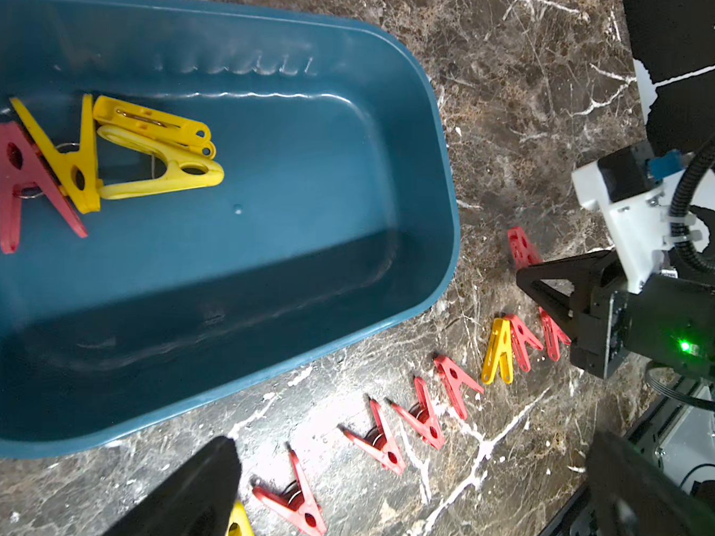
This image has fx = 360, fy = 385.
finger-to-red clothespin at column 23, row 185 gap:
21 cm.
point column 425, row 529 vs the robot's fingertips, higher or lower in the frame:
Lower.
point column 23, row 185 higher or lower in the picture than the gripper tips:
Higher.
